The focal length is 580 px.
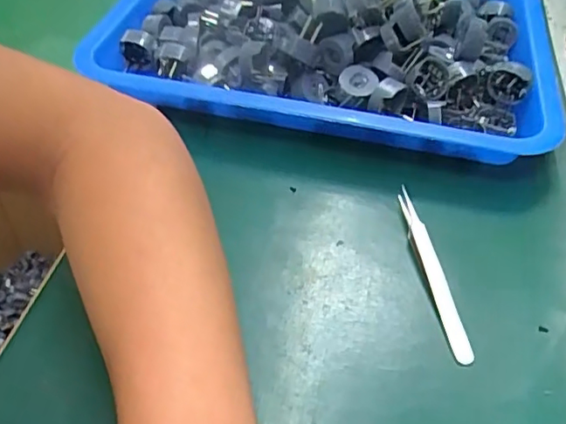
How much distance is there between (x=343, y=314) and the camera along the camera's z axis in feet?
0.974

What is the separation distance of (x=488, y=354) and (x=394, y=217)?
10.0 centimetres

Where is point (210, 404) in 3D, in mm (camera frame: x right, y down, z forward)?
(-27, 72, 217)

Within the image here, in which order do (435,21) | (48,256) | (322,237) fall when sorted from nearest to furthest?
(322,237), (435,21), (48,256)

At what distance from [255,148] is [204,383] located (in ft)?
0.672

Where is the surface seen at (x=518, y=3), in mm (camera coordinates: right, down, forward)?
(205, -182, 509)

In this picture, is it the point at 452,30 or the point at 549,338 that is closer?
the point at 549,338

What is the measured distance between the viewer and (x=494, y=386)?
272 millimetres

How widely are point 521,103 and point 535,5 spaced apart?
4.44 inches

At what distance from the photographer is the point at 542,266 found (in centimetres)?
32.5

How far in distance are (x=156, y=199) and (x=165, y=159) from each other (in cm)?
3.0

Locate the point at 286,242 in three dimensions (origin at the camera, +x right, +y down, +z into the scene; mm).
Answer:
(2, 18, 336)

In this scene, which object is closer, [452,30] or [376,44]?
[376,44]

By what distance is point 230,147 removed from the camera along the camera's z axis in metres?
0.396

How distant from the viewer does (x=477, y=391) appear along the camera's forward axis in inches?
10.67

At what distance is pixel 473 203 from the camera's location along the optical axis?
14.33 inches

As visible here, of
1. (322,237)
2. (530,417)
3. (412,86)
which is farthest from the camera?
(412,86)

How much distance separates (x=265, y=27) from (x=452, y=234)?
0.193 meters

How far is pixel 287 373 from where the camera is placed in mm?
274

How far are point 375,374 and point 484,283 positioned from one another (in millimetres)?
88

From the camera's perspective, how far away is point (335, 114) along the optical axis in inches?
14.51

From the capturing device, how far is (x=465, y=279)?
0.321 m

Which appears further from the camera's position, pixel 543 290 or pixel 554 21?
pixel 554 21
